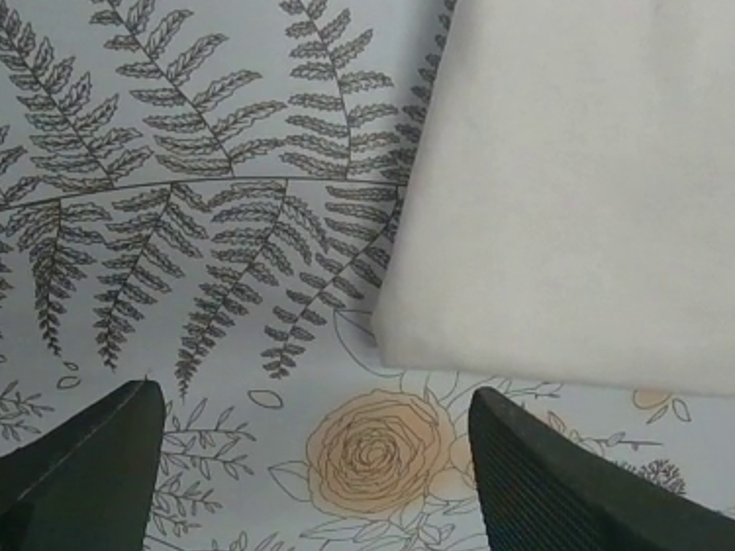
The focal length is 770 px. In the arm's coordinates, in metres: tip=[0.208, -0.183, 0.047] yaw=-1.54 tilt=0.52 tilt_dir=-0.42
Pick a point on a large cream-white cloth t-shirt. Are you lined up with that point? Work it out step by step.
Large cream-white cloth t-shirt: at (686, 177)
Going straight down, the gripper lands at: (274, 331)
Error right in the picture ~ 0.094 m
Error up in the picture ~ 0.034 m
Picture right, in the arm's axes = (cos(yaw), sin(yaw)) = (cos(-1.54), sin(-1.54)) = (0.031, -1.000)
Picture up, in the arm's axes = (-sin(yaw), cos(yaw)) = (1.000, 0.031)
Move = error right * picture right + error up * picture up = 0.094 * (0.031, -1.000) + 0.034 * (1.000, 0.031) = (0.037, -0.093) m
Target = tip + move = (0.208, -0.183) + (0.037, -0.093) = (0.245, -0.276) m
Length of the move = sqrt(0.037**2 + (-0.093)**2) = 0.100 m
Lined up (within 0.02 m)? 0.100 >= 0.02, so no
